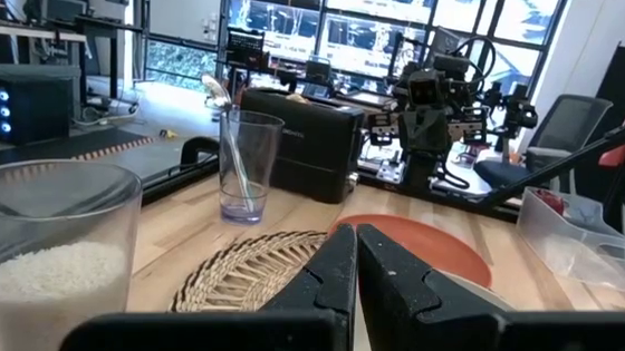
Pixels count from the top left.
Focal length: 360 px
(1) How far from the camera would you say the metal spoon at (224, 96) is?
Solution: Its depth is about 50.5cm.
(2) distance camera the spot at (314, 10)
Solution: About 445.9cm.
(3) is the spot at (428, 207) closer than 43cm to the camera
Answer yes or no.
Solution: no
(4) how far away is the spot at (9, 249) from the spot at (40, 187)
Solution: approx 5.6cm
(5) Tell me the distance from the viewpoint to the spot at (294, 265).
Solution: The depth is 42.6cm.
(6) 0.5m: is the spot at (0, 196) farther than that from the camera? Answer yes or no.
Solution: no
